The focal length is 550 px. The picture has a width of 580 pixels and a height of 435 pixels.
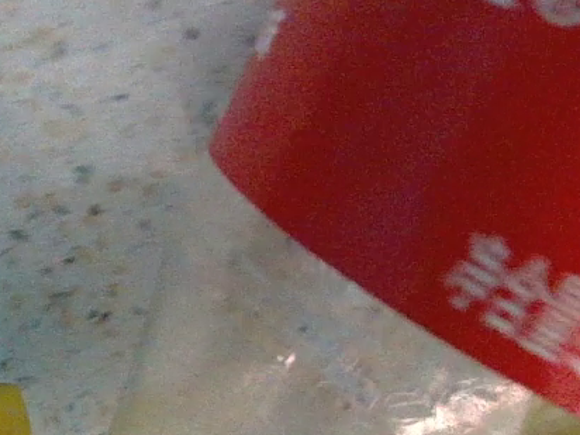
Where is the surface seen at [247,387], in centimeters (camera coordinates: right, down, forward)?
(-0.8, 3.2, 10.3)

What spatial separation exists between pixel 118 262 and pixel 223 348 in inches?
0.97

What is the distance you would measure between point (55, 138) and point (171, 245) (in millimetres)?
26

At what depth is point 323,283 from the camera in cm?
9.8

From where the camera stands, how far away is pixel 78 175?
3.61 inches

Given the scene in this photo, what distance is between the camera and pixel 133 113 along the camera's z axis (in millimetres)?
89

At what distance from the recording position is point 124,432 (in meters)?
0.105

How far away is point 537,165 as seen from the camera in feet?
0.165

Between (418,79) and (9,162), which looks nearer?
(418,79)

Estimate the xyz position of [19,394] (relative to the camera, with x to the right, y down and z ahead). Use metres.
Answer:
(-0.045, 0.030, 0.089)

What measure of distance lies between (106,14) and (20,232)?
0.133ft

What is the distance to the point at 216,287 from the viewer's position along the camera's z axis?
0.097m

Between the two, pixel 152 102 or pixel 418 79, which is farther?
pixel 152 102

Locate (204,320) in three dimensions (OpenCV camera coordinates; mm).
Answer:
(-16, 19, 99)

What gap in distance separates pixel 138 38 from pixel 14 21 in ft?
0.065

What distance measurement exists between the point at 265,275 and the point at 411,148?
4.9 centimetres

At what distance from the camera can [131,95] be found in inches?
3.48

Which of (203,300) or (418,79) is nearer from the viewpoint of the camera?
(418,79)

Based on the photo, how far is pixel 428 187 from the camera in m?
0.053

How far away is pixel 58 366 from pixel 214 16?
0.228 feet

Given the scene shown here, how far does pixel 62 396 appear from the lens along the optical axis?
0.338 ft
